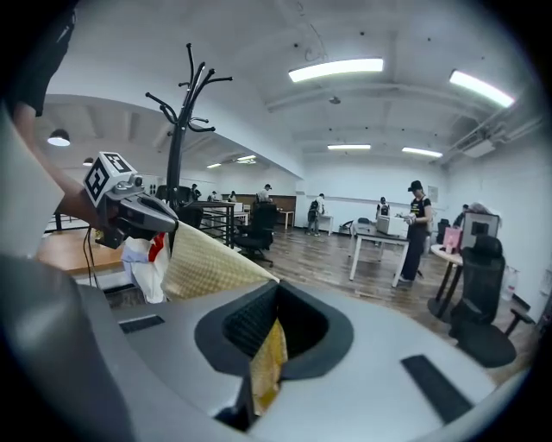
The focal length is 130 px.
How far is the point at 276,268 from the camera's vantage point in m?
2.097

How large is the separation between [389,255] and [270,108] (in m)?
4.768

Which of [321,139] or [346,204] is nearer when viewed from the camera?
[321,139]

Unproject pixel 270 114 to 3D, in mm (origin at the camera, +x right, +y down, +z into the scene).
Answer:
(-186, -2706, 2825)

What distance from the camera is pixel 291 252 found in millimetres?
2843

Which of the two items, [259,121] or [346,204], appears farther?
[346,204]

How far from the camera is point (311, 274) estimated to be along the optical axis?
192.2cm

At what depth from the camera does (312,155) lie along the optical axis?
4.952 metres

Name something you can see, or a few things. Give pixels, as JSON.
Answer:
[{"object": "fabric", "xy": [268, 362]}]

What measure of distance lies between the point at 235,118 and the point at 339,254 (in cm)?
361.0

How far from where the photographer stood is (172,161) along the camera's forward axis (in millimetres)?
387

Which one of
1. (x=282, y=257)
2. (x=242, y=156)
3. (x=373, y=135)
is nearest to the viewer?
(x=282, y=257)

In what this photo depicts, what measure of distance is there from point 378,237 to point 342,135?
3.494 meters

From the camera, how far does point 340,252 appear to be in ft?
9.631

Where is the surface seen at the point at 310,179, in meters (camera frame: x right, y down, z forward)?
(1.369, -1.608, 5.130)

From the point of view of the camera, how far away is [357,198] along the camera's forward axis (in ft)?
14.140

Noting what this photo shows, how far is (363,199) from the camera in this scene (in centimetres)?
421.1

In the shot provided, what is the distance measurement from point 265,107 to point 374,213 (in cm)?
479.9
